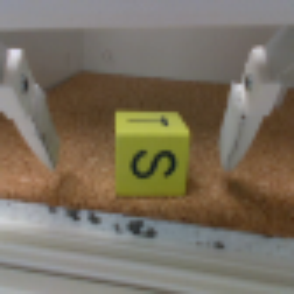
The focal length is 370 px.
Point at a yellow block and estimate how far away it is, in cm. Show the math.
Pixel: (152, 148)
Edge pixels: (117, 154), (187, 154)
Apparent size = 187 - 117 = 70 px
Physical size: about 3.3 cm
Depth = focal length * physical size / apparent size = 370 * 3.3 / 70 = 17.4 cm
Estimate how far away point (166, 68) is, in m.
0.45
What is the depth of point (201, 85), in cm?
42.1
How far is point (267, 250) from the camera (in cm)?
16.3
